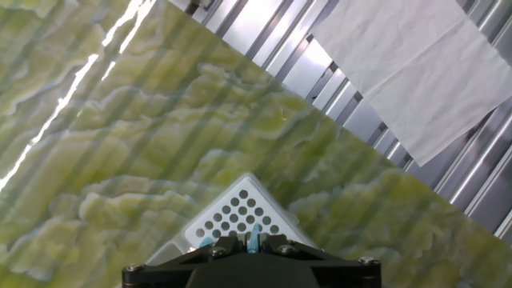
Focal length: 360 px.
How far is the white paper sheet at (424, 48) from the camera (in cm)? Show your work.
Real size ≈ 13.7 cm
Edge pixels: (364, 98), (466, 15)
Size in the image = sqrt((466 - 364)^2 + (98 - 15)^2) = 132 px
Depth = focal length * real size / size in the image = 360 * 13.7 / 132 = 37.4 cm
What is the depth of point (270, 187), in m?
0.380
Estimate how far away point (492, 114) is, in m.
0.378
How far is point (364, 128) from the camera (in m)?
0.380
